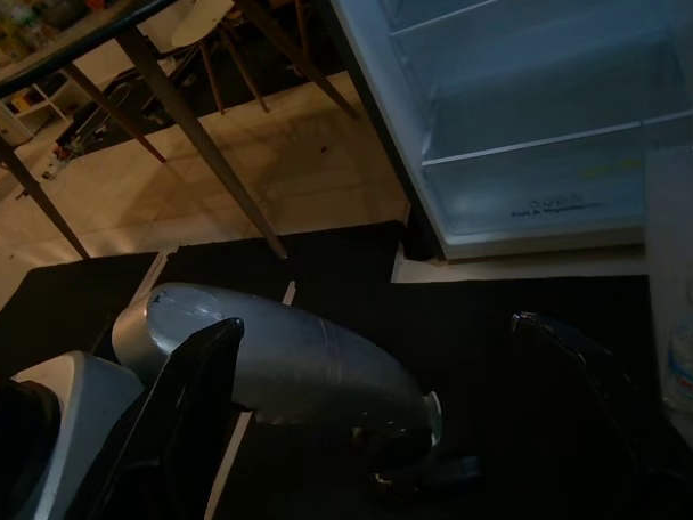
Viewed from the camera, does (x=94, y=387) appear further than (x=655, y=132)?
No

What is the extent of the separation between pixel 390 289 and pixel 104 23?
794mm

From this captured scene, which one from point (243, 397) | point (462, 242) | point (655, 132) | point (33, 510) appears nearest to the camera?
point (33, 510)

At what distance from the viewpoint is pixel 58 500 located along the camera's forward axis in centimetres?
21.2

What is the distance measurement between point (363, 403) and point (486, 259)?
0.66 m

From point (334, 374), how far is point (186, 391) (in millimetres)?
321

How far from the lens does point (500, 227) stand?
3.111ft

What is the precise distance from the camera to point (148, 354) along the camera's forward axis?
28.8 cm

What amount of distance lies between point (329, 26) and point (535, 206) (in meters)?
0.51

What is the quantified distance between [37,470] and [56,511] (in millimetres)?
23

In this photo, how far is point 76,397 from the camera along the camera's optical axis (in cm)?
24.0

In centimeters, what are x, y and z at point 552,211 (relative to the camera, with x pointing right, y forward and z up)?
(39.3, 88.1, 9.3)

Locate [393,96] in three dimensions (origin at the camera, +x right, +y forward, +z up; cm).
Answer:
(8.1, 78.6, 28.2)

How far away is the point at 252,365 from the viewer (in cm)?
33.4

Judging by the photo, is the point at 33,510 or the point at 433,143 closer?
the point at 33,510

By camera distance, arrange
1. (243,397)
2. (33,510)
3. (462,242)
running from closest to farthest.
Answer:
(33,510) → (243,397) → (462,242)

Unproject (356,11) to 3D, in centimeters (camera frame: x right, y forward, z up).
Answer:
(1.4, 67.7, 37.1)

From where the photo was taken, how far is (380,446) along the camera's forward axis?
1.886ft

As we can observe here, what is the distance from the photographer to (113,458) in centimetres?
7.0

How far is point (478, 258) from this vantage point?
1021 mm

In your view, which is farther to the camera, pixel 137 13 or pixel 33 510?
pixel 137 13

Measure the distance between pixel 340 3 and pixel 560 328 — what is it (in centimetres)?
67.1

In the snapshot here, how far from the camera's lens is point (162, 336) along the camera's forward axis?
0.29 metres
